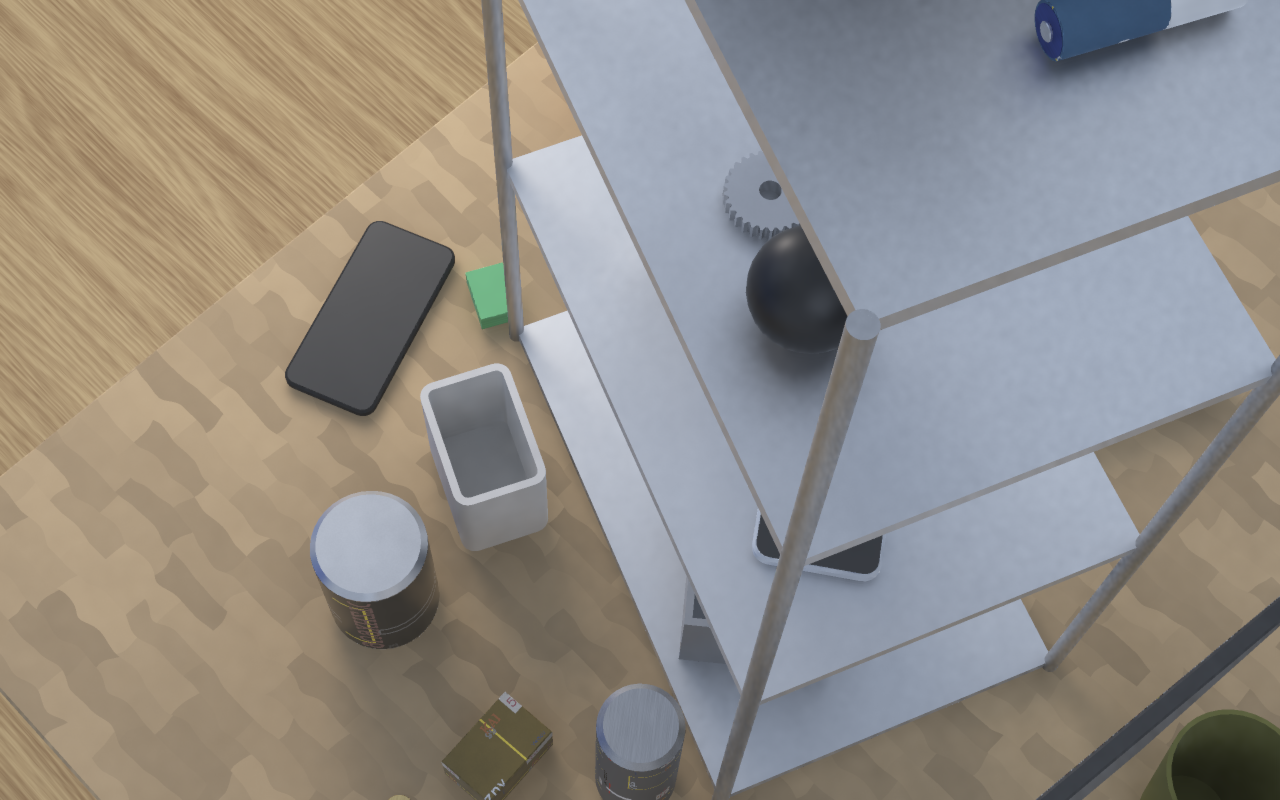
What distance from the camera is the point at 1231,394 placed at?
84.0 centimetres

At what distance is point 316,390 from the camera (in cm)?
132.4

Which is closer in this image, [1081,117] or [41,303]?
[1081,117]

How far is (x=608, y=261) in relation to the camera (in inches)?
43.82

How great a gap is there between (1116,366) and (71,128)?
1871 mm

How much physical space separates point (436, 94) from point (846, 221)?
1909 mm

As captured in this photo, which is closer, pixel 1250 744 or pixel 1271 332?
pixel 1250 744

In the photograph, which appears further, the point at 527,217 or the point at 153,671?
the point at 153,671

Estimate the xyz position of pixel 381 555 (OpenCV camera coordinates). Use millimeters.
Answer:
(-162, 97, 1167)

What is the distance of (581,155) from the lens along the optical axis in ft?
3.750

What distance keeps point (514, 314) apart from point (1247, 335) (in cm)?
59.3

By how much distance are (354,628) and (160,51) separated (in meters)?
1.461

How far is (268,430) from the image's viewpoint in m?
1.319

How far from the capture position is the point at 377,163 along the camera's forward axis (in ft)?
7.893

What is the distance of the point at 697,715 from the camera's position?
1.233 meters

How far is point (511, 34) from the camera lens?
8.182 ft

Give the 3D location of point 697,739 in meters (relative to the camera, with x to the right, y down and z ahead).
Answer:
(0.038, 0.223, 1.226)
